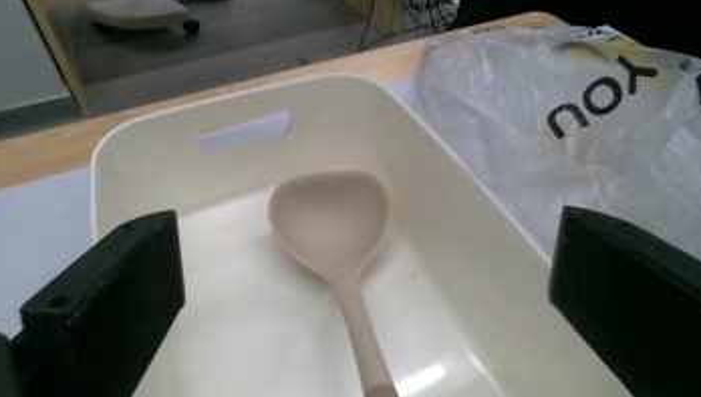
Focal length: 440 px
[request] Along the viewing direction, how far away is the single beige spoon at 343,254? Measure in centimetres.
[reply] 31.3 cm
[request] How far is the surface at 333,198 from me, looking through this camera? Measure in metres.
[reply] 0.320 m
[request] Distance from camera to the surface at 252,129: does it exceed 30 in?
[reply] no
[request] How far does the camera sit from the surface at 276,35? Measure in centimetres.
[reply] 169.8 cm
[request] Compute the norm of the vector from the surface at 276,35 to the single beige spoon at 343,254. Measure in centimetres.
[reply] 156.8 cm
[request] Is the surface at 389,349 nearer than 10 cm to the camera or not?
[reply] no
